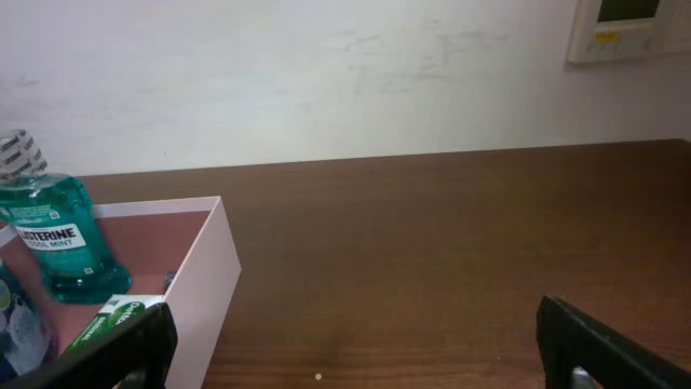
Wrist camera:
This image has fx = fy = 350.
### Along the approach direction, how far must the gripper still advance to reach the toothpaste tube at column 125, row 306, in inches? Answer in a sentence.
Looking down the gripper's axis, the fingertips are behind the toothpaste tube at column 125, row 306 by 6.5 in.

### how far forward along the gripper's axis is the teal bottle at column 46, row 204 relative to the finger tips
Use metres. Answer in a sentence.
The along-axis distance from the fingertips to the teal bottle at column 46, row 204 works out to 0.186 m.

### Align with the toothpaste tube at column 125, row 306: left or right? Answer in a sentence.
The toothpaste tube at column 125, row 306 is positioned to the gripper's left.

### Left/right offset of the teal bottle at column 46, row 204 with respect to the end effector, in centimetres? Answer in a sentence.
Centering the tool tip on the teal bottle at column 46, row 204 calls for a sideways translation of 24.8 cm to the left.

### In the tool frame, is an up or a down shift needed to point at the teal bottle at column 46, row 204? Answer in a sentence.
In the gripper frame, the vertical direction toward the teal bottle at column 46, row 204 is down.

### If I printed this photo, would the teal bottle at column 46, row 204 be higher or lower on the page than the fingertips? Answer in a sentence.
The teal bottle at column 46, row 204 is higher in the photo.

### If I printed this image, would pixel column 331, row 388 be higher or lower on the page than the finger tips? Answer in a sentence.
In the image, pixel column 331, row 388 appears lower than the finger tips.

